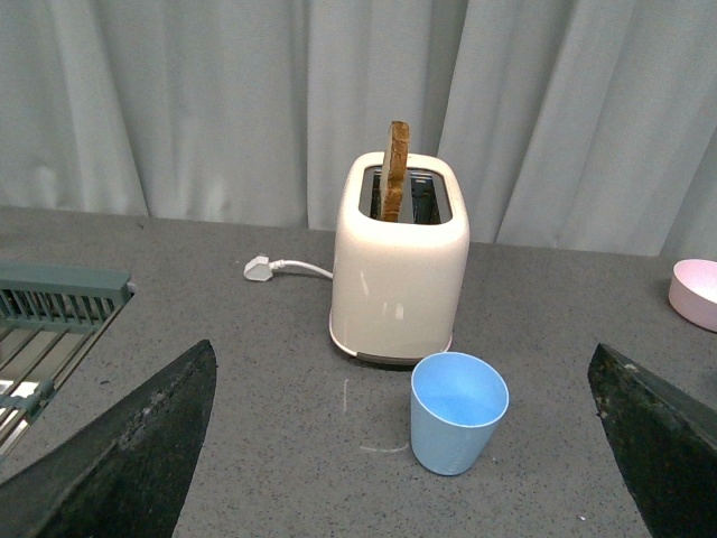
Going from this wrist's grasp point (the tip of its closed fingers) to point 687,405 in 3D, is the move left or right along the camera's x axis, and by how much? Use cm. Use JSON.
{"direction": "right", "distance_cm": 4.7}

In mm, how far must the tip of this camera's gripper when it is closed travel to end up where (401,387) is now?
373

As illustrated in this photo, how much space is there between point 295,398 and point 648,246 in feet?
2.013

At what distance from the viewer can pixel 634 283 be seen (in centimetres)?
65.3

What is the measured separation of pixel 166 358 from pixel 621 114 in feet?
2.132

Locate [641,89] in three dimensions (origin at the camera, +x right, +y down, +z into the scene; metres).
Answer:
(0.370, -0.244, 0.579)

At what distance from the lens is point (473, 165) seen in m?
0.644

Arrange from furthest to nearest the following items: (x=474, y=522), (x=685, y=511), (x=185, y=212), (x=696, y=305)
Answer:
(x=185, y=212), (x=696, y=305), (x=474, y=522), (x=685, y=511)

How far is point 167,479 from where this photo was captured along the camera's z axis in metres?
0.080

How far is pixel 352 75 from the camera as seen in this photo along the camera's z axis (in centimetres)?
59.2

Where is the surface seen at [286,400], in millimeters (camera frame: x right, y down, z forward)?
(-70, 122, 436)

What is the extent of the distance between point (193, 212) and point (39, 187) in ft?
0.838

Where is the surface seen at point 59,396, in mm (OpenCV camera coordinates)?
(-289, 117, 430)

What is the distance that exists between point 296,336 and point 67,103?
19.83 inches

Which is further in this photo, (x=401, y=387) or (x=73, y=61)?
(x=73, y=61)

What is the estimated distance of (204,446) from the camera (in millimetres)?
390

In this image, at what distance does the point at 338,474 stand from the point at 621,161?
1.885 ft

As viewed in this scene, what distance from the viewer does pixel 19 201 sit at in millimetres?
748

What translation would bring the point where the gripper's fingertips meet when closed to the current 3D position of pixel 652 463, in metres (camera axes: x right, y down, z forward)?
(0.043, 0.015, -0.022)

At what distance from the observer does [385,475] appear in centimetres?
37.8

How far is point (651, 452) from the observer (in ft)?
0.263

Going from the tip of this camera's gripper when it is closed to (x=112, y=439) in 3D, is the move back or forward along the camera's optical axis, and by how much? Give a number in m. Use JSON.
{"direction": "back", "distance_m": 0.034}

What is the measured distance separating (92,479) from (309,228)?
26.92 inches

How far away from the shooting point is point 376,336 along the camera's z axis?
44.9cm

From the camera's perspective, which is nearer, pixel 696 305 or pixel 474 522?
pixel 474 522

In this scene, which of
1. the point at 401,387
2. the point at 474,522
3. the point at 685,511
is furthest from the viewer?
the point at 401,387

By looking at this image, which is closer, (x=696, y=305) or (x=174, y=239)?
(x=696, y=305)
